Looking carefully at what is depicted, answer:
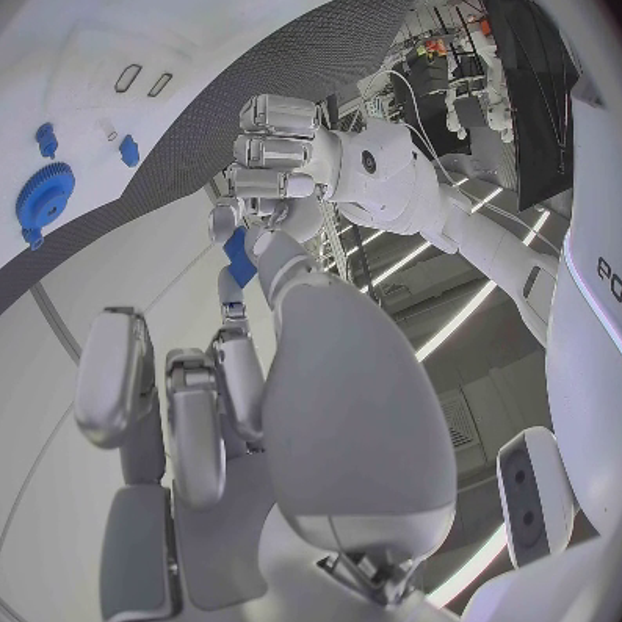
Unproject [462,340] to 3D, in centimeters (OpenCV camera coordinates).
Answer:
(212.6, 29.8, 256.3)

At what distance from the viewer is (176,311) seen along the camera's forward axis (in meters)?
0.994

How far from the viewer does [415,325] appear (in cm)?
332.6

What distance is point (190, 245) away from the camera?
1.068m

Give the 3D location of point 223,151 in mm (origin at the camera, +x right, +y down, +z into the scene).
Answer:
(-201, -314, 430)

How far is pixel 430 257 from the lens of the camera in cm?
341.1

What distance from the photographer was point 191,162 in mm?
356

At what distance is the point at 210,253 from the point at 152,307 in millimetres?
445

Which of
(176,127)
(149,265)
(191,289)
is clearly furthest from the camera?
(191,289)

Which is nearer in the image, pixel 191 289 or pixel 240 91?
pixel 240 91

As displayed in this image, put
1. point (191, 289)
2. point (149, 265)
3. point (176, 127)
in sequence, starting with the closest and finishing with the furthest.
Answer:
point (176, 127), point (149, 265), point (191, 289)

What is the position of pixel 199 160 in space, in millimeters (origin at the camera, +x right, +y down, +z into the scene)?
(-235, -271, 382)

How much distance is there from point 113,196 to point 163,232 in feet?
2.953

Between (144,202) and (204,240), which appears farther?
(204,240)

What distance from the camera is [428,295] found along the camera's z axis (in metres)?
3.615

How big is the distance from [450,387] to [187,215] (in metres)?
3.127

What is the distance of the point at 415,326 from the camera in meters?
3.311

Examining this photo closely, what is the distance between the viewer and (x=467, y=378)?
7.543ft

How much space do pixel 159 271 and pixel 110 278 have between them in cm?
25.9

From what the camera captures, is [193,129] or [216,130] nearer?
[193,129]

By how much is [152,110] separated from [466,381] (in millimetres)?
3170

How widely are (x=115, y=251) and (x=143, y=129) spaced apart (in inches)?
36.92

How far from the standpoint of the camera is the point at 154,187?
319mm
